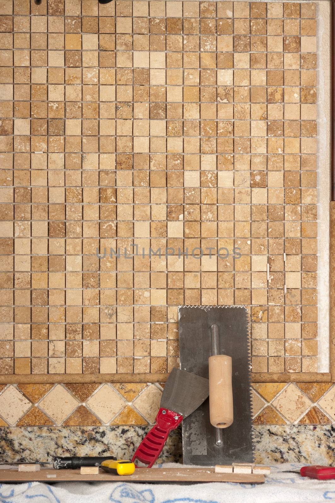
max dimension of the trowel wooden handle seen at (220, 391) - 5 inches.
